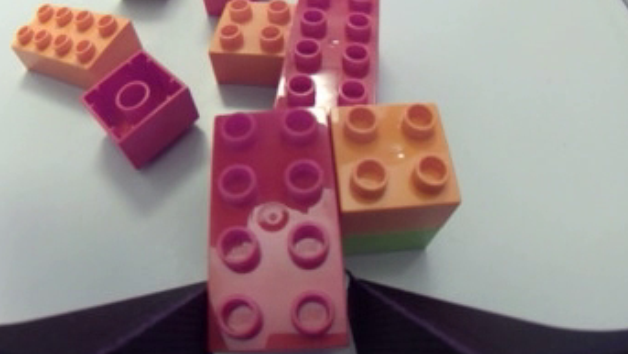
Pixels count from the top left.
How wide should I open the fingers to get around the square orange brick at pixel <394, 162> in inches?
Answer:
1.2
